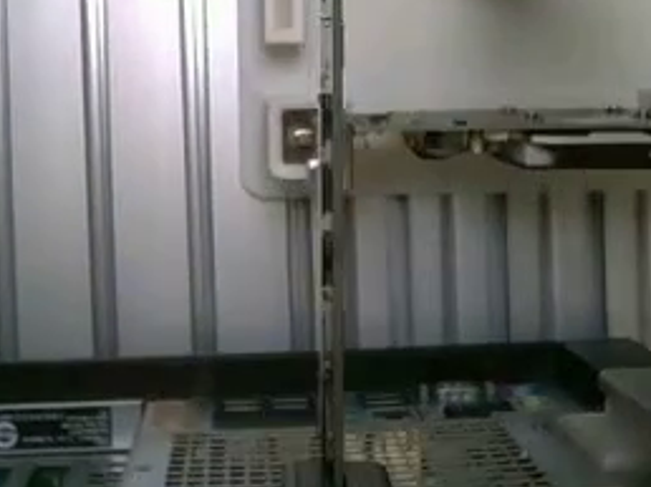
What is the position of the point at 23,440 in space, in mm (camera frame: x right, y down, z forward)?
(-115, 74, 381)

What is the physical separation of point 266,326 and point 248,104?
0.089 m

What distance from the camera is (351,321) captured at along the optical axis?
1.336ft

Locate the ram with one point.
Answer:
(329, 208)

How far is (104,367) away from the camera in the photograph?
15.21 inches

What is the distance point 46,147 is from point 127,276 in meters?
0.060

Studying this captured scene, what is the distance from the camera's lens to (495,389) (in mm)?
387

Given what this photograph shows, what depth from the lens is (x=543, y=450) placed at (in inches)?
12.67

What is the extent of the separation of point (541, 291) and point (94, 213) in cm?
18.2

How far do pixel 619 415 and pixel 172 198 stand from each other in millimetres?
181

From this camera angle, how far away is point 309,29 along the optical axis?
383 millimetres

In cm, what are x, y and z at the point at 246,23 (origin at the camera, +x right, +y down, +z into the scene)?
(-3.1, -8.6, 38.3)

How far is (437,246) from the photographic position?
40.8 centimetres

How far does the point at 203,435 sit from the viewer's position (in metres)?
0.345

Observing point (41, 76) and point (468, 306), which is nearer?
point (41, 76)

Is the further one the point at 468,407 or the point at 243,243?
the point at 243,243

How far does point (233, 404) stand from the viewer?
14.95 inches
